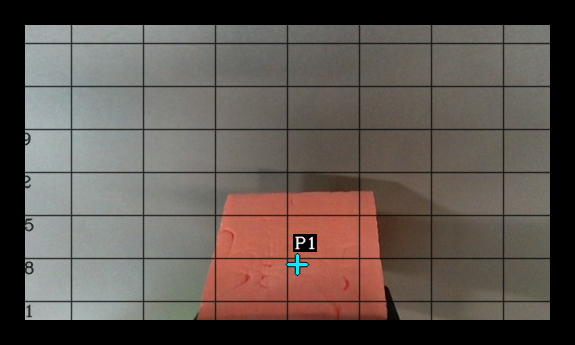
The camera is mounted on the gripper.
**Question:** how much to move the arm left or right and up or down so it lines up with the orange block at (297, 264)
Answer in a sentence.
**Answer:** Slide 0 millimetres to the left and 25 millimetres up.

